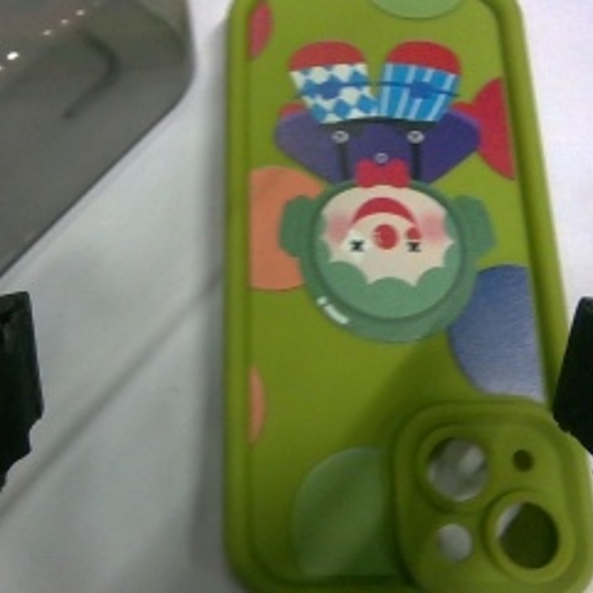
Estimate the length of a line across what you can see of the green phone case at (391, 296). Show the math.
Real span ≈ 7.5 cm
Edge pixels: (228, 296), (562, 296)
Span in the image = 562 − 228 = 334 px
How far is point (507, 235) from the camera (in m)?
0.123
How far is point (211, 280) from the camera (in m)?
0.132
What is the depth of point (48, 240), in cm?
13.5
